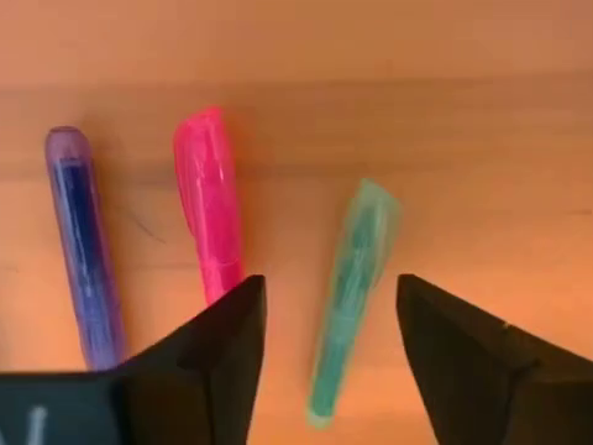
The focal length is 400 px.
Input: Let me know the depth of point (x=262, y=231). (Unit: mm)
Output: The depth is 107 millimeters.
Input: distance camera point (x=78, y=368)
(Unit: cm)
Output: I'd say 12.7 centimeters.
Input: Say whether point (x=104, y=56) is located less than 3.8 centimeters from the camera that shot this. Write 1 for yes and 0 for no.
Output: 0
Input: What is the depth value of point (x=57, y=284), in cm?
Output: 11.4 centimeters or so.
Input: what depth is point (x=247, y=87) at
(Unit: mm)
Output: It's about 92 millimeters away.
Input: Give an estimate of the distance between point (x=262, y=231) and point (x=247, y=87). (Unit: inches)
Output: Approximately 1.5 inches.
